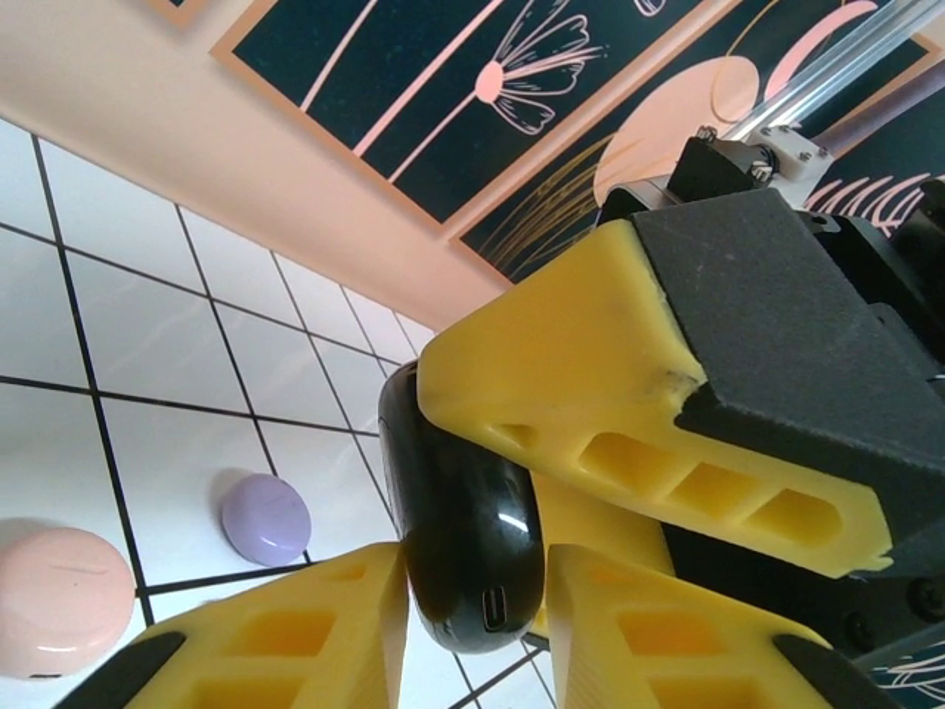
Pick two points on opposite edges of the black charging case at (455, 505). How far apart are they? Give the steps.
True span ≈ 2.2 cm
Edges: (395, 521), (532, 485)
Span in the image = sqrt((532 - 395)^2 + (521 - 485)^2) = 142 px
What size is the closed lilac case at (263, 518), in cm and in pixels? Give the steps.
True span ≈ 4.8 cm
Edges: (232, 487), (299, 554)
Span in the image = sqrt((299 - 232)^2 + (554 - 487)^2) = 95 px
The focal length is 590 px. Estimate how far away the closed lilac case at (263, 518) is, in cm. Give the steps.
Depth = focal length * true span / span in the image = 590 * 4.8 / 95 = 29.8 cm
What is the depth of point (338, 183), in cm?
55.2
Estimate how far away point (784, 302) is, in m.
0.08
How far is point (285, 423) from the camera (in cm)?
38.7
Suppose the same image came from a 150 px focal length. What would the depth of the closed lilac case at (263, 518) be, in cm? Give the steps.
Depth = focal length * true span / span in the image = 150 * 4.8 / 95 = 7.6 cm
